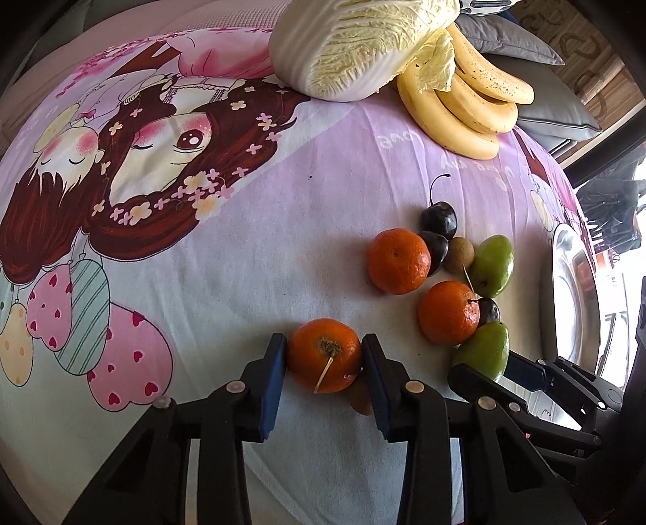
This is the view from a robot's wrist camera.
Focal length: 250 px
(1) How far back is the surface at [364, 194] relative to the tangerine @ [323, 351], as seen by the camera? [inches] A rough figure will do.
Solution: 2
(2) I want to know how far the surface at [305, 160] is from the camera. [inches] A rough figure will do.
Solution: 6
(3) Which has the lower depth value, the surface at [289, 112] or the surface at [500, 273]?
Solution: surface at [500, 273]
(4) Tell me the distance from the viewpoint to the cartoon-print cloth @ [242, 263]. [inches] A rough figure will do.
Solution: 5
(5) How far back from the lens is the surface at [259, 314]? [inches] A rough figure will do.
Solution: 5
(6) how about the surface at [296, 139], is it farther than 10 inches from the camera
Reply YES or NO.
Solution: NO
